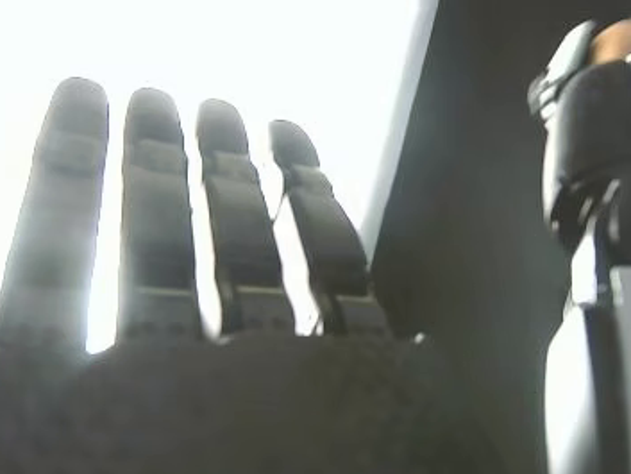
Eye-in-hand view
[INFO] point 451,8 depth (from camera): 92.1cm
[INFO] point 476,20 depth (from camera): 90.9cm
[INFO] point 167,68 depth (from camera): 66.2cm
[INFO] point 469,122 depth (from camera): 95.4cm
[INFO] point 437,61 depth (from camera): 95.8cm
